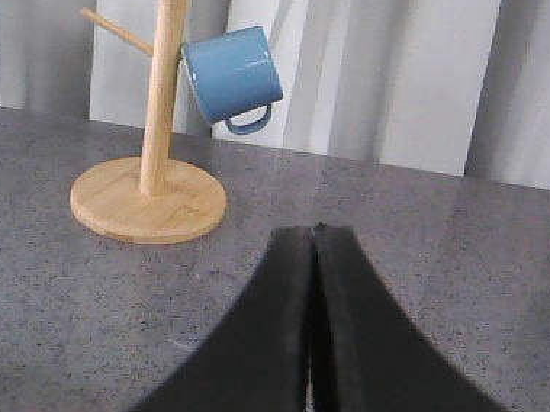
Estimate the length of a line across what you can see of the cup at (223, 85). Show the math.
Actual span: about 6.6 cm
Opposite edges: (195, 95), (275, 70)
Span in the image = sqrt((275 - 195)^2 + (95 - 70)^2) = 84 px
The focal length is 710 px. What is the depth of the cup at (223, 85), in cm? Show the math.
Depth = focal length * actual span / span in the image = 710 * 6.6 / 84 = 55.8 cm
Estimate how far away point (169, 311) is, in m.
0.496
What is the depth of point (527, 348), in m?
0.528
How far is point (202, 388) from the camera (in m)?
0.069
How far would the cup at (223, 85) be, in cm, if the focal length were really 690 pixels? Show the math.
Depth = focal length * actual span / span in the image = 690 * 6.6 / 84 = 54.2 cm
